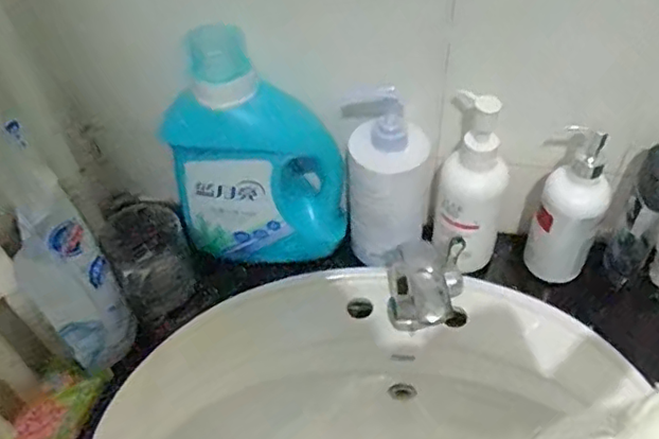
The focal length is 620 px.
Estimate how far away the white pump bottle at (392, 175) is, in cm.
64.6
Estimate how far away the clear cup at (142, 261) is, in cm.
64.4
